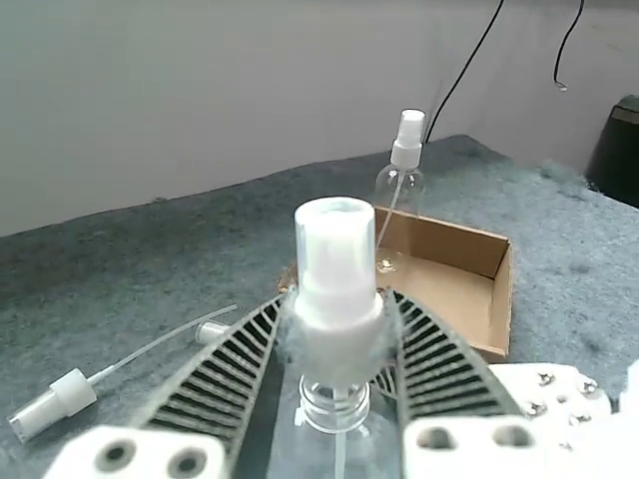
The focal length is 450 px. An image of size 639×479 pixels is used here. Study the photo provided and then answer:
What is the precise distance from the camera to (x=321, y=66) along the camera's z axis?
21.34 inches

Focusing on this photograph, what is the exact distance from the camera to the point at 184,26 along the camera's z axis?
0.430 m

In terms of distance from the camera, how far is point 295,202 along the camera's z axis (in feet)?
1.740

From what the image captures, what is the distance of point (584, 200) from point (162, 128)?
52.1cm

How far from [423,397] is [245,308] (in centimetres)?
28.5

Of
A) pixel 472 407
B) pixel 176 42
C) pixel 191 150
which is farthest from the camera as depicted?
pixel 191 150

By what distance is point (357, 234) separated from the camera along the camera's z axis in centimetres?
10.7

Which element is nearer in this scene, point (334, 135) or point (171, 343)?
point (171, 343)

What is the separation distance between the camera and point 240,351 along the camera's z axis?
11.1cm

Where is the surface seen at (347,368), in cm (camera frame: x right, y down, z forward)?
(0.7, 3.4, 11.8)

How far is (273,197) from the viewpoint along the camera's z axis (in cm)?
53.7

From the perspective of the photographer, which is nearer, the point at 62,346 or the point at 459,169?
the point at 62,346

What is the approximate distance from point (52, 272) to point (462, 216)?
42.4 centimetres

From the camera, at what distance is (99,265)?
0.397 m

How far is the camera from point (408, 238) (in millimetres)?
403

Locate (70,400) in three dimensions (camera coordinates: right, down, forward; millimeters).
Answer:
(-142, 92, 258)

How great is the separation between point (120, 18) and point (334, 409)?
401 mm

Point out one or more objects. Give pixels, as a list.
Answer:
- clear bottle (334, 409)
